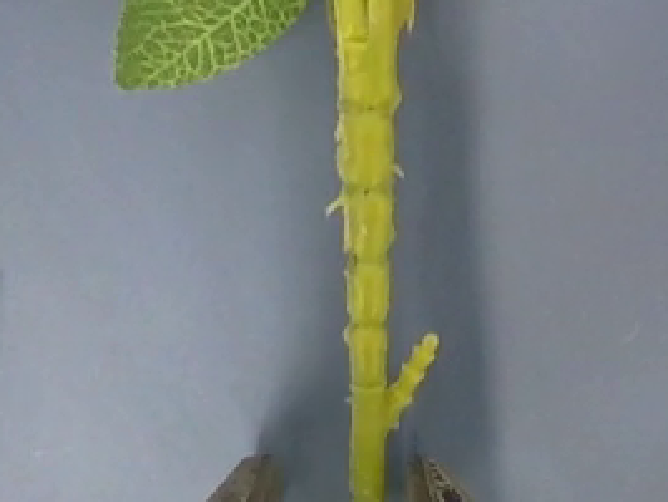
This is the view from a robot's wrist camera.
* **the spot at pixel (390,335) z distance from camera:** 148 millimetres
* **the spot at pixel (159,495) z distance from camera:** 152 millimetres
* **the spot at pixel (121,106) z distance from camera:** 142 millimetres
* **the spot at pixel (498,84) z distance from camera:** 141 millimetres
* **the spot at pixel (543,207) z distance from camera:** 144 millimetres
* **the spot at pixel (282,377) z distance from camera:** 149 millimetres
